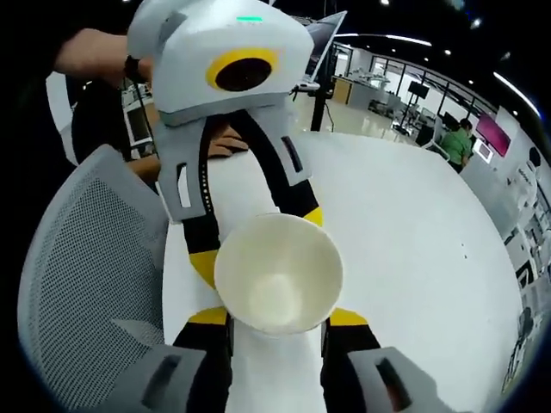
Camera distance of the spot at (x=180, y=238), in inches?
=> 9.3 inches.
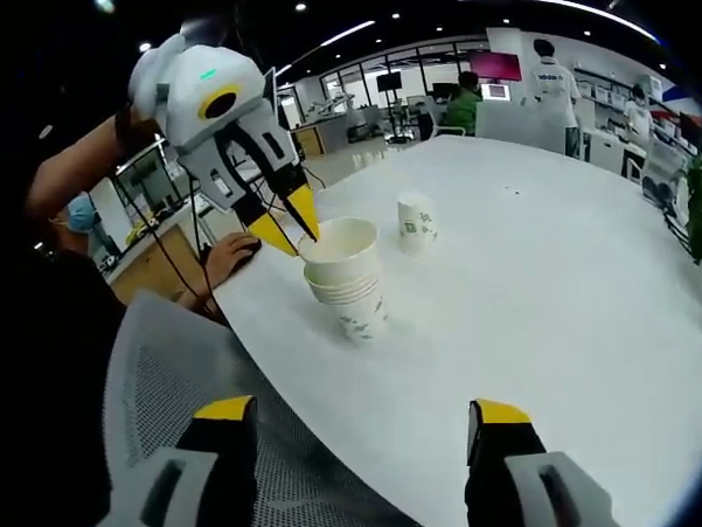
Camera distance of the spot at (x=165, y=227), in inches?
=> 54.5 inches.
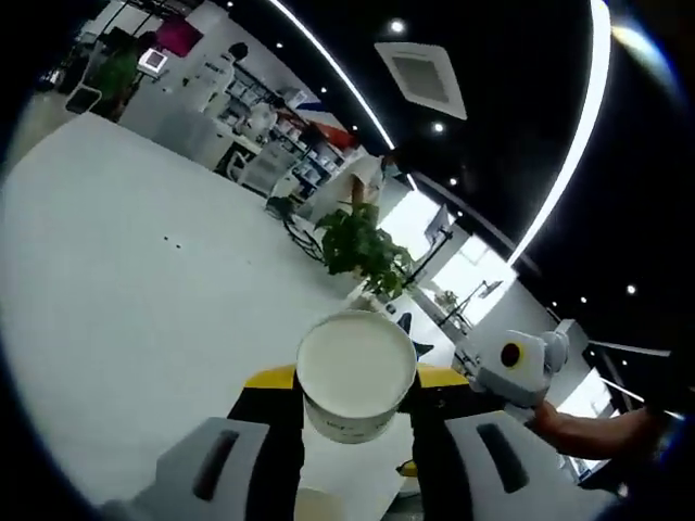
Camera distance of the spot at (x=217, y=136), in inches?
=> 74.3 inches.
